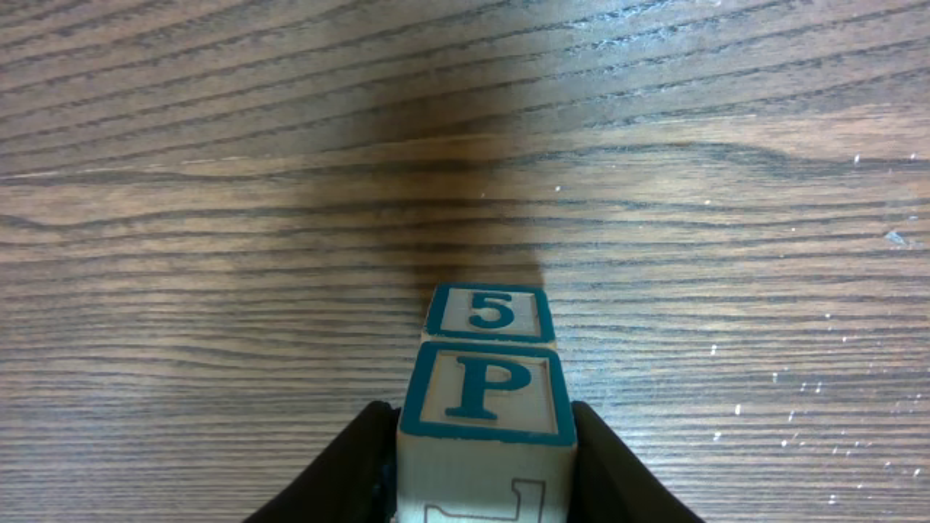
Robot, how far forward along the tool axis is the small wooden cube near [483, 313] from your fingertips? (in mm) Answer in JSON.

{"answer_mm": 25}

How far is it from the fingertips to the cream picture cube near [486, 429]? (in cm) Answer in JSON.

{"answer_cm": 2}

